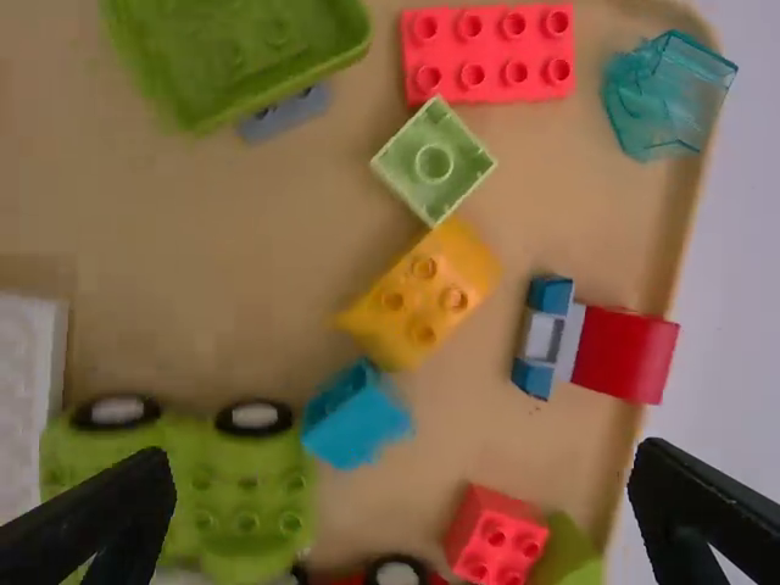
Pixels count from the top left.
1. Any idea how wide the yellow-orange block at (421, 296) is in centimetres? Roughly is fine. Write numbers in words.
three centimetres
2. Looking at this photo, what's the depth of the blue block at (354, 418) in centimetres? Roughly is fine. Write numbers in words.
seventeen centimetres
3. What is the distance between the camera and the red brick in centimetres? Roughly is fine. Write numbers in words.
seventeen centimetres
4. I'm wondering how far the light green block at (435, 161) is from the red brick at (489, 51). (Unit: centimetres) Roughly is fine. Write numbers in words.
five centimetres
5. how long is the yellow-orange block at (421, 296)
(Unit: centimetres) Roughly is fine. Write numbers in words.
six centimetres
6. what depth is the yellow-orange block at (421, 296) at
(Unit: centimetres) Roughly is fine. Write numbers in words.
seventeen centimetres
